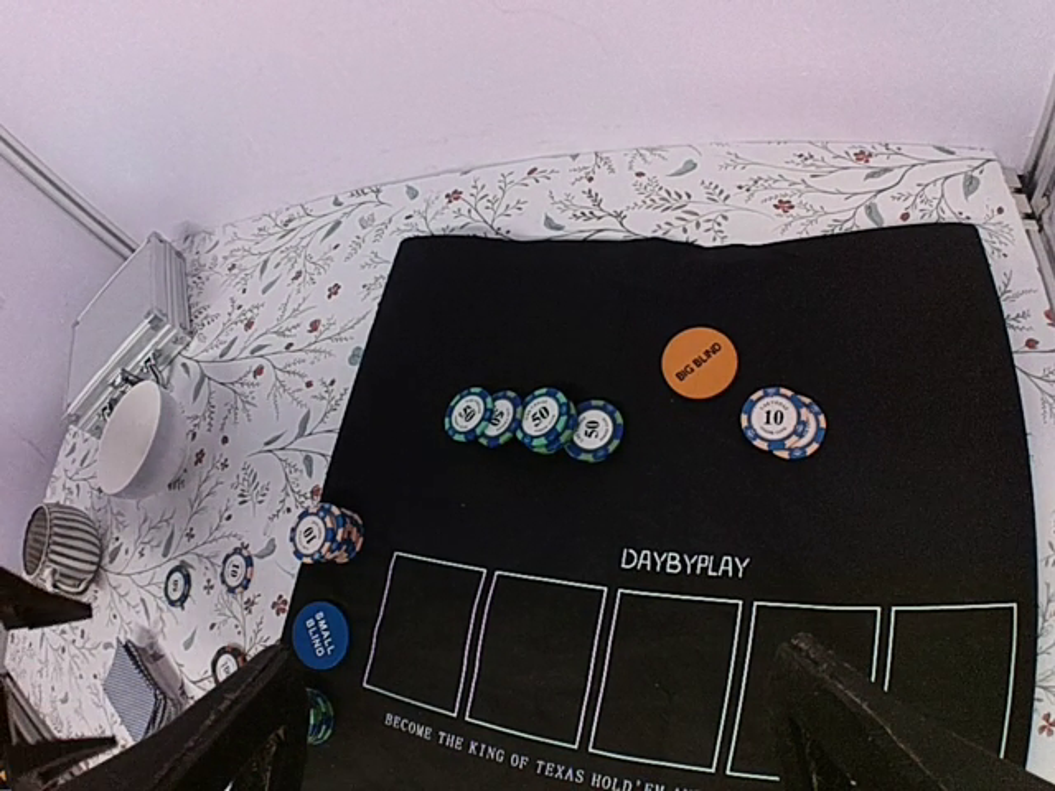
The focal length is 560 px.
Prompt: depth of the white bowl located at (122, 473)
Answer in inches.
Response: Around 17.9 in.

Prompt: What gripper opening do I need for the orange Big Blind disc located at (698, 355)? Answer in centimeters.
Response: 4.8 cm or so.

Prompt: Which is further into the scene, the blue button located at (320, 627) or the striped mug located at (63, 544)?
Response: It would be the striped mug.

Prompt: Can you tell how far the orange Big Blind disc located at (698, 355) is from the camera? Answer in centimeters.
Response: Close to 34.4 cm.

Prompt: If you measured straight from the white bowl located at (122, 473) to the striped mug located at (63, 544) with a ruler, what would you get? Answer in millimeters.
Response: Around 115 mm.

